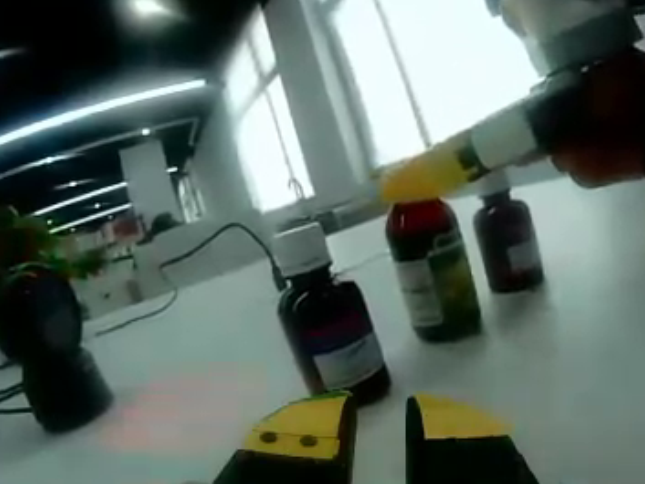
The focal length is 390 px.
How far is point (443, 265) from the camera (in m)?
0.230
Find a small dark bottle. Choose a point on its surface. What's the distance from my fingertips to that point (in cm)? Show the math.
Where the fingertips would meet: pixel (356, 394), depth ≈ 12.4 cm
Small dark bottle: pixel (324, 313), depth ≈ 19.2 cm
Forward = object depth − fingertip depth = 19.2 − 12.4 = 6.8 cm
Right of the fingertips ≈ -1.7 cm
Down from the fingertips ≈ -1.7 cm
Total distance = √(forward² + right² + down²) = √(6.8² + (-1.7)² + (-1.7)²) = 7.2 cm
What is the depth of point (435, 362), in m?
0.230
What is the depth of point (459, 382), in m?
0.203
